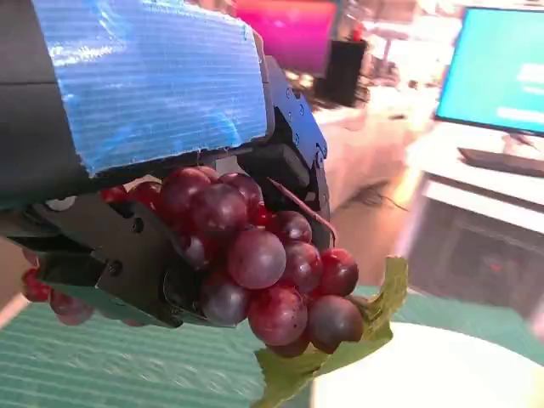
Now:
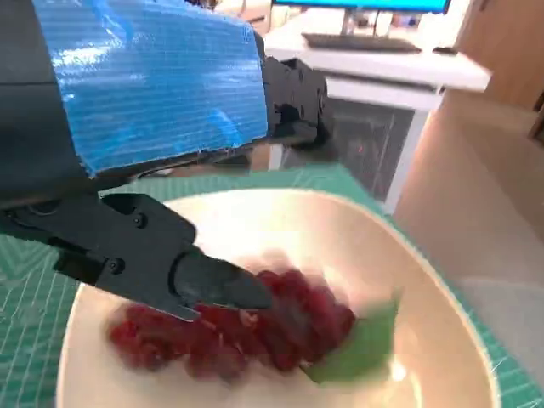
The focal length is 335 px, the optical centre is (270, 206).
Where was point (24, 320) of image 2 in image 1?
[225, 380]
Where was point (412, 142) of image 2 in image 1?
out of view
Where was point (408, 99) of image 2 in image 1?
out of view
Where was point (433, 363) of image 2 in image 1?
out of view
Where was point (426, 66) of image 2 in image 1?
out of view
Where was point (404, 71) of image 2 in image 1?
out of view
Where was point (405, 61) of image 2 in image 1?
out of view
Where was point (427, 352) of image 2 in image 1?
out of view
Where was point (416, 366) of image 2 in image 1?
out of view
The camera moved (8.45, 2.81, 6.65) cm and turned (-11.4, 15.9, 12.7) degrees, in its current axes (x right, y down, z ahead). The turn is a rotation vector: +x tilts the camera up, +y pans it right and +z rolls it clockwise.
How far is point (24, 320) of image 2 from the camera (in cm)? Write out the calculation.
Match in image 1: (225, 380)
Lens distortion: small
Without the rotation = (225, 380) rotated by (11.4, -15.9, -12.7) degrees = (166, 326)
Parallax in x = 166 - 24 = 142 px
Pixels from centre = 166 - 270 = -104 px
Depth = (focal length * move right - pixels from centre * move ahead) / parallax = (335 * 8.45 - (-104) * 6.65) / 142 = (2830.75 - (-691.6)) / 142 = 3522.35 / 142 = 24.8 cm
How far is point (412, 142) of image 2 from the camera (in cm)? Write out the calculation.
Match in image 1: out of view, so can't triangulate
Depth ~ 131.0 cm
